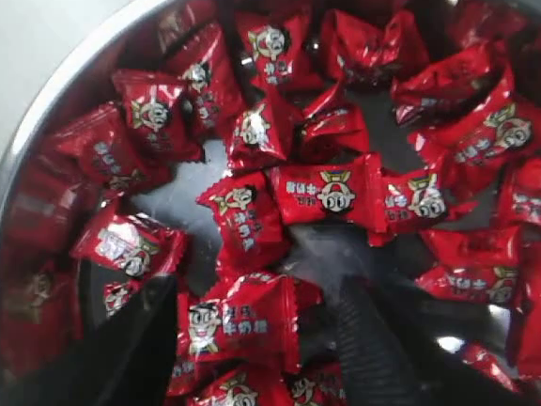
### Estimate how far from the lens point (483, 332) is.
About 16.6 cm.

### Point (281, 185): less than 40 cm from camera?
yes

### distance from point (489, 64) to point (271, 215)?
8.6 cm

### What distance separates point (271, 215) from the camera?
That's 16.8 cm.

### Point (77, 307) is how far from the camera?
Estimated at 19.2 cm.

